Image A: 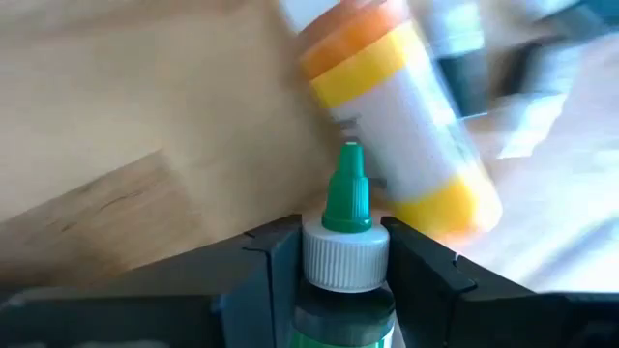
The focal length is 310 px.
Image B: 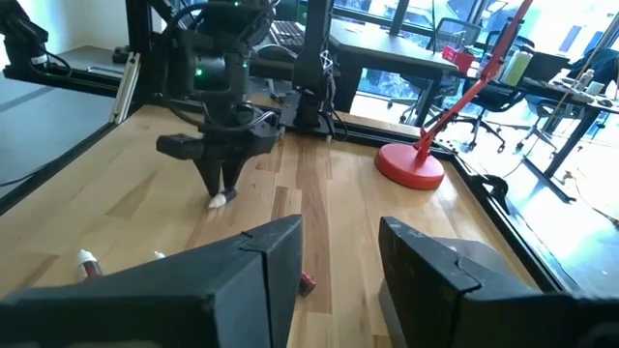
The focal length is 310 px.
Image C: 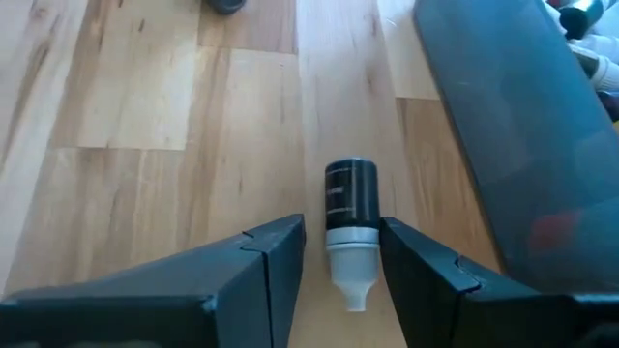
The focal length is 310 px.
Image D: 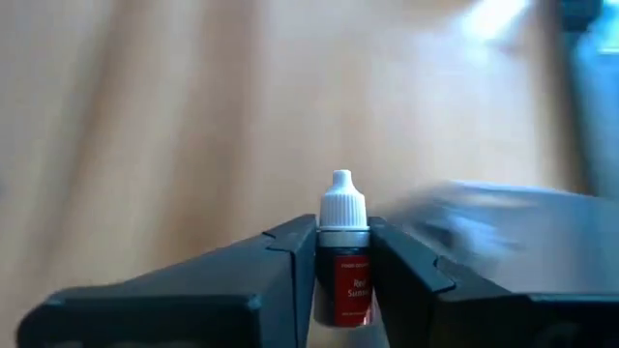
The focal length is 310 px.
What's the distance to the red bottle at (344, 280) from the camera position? 8.8 centimeters.
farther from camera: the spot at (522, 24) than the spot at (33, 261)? Yes.
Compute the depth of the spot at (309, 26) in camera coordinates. 20.9 centimeters.
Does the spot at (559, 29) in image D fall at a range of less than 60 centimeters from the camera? Yes.
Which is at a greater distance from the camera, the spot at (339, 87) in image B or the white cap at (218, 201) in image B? The spot at (339, 87) in image B.
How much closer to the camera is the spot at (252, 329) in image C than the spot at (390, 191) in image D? 15.3 centimeters.
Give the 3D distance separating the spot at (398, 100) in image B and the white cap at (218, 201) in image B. 331.0 centimeters.
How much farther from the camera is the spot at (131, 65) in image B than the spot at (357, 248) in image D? 53.7 centimeters.
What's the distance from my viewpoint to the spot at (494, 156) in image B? 326.6 centimeters.
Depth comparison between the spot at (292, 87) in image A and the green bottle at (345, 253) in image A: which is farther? The spot at (292, 87) in image A.
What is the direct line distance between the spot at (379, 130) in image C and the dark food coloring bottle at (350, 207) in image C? 4.6 centimeters.
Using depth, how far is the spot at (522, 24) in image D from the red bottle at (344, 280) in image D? 34.0 centimeters.
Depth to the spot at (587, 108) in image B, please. 240.8 centimeters.
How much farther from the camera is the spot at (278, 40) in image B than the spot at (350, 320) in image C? 97.3 centimeters.
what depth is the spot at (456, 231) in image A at 9.9 centimeters.
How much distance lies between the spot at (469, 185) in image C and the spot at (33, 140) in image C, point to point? 16.3 centimeters.
